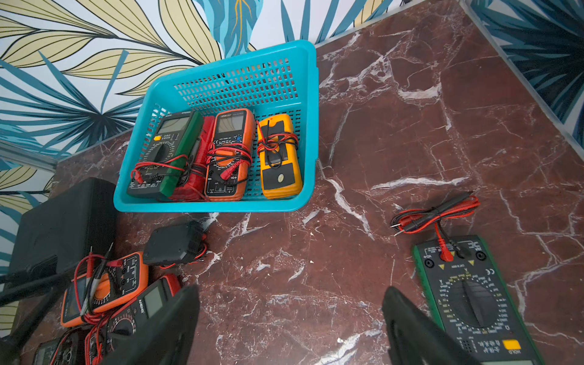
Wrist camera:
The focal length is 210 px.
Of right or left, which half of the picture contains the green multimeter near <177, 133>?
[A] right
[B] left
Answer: [B]
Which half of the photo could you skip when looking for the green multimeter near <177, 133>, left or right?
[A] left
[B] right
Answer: [B]
